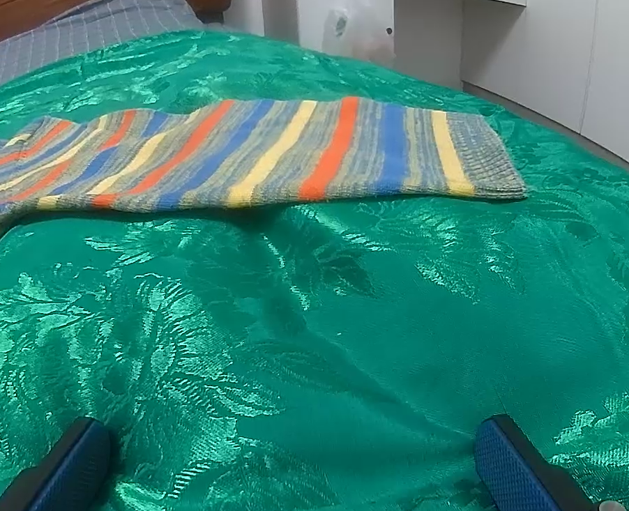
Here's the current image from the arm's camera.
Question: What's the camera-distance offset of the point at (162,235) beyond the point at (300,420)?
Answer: 6.6 cm

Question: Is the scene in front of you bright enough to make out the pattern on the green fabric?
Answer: Yes, the lighting is bright enough to show the leafy pattern clearly.

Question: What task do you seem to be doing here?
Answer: Handling or folding a striped knit garment

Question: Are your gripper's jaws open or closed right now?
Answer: Open, with the jaws apart

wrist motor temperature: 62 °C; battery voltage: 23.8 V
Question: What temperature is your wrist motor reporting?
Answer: My wrist motor is reporting 62 °C.

